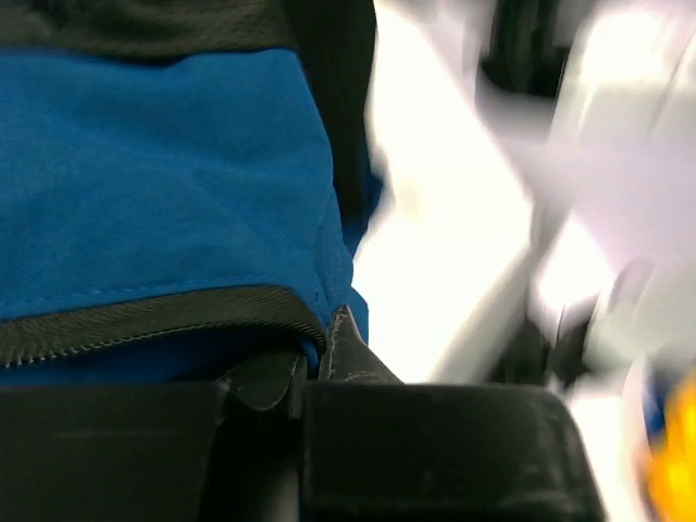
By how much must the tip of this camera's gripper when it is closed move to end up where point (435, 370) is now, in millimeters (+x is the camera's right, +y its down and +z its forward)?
(117, 106, 347)

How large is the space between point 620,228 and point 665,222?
5.9 centimetres

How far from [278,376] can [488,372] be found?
50.7cm

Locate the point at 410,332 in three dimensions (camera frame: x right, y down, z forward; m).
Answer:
(0.081, 0.077, 0.489)

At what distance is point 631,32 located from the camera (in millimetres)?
287

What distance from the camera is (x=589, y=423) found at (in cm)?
61.4

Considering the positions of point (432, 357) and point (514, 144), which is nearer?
point (432, 357)

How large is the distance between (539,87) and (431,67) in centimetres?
33.7

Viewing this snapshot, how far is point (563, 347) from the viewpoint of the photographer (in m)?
0.466

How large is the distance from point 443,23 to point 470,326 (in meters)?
0.444

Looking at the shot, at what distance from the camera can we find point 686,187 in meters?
0.585

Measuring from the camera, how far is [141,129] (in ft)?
0.434

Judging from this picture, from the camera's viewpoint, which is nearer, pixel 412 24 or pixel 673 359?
pixel 673 359

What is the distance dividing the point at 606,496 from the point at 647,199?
0.433 metres

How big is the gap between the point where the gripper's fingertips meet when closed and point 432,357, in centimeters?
37.8

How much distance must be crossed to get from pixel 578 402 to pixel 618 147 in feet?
1.218

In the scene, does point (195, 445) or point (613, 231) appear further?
point (613, 231)

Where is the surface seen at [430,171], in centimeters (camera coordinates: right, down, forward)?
(11.8, -12.3, 55.8)

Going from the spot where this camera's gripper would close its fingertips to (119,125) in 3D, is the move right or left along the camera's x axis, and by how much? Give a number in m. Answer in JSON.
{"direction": "left", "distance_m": 0.063}

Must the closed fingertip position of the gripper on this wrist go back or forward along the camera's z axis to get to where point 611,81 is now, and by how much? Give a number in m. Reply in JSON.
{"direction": "forward", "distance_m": 0.154}

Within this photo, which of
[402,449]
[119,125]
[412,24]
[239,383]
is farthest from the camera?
[412,24]

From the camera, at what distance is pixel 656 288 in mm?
391

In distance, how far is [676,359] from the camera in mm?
400

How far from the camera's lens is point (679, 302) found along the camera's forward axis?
0.374 meters

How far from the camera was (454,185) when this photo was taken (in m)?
0.576

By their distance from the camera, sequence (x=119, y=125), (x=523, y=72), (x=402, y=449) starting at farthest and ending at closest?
(x=523, y=72)
(x=119, y=125)
(x=402, y=449)

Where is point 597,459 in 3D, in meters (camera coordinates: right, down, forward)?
(0.369, 0.278, 0.604)
